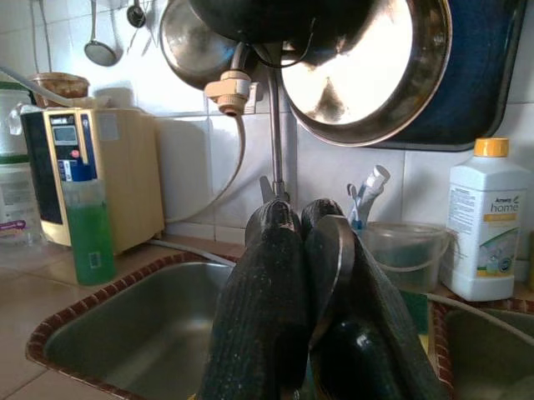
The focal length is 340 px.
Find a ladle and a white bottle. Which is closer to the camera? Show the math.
Ladle: at (102, 46), depth ≈ 74.2 cm
White bottle: at (486, 225), depth ≈ 44.0 cm
Depths: 44.0 < 74.2
Answer: white bottle
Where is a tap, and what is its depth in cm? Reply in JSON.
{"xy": [274, 133], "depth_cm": 60.7}
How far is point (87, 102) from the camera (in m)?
0.684
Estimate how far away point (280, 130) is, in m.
0.624
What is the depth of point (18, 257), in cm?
67.8
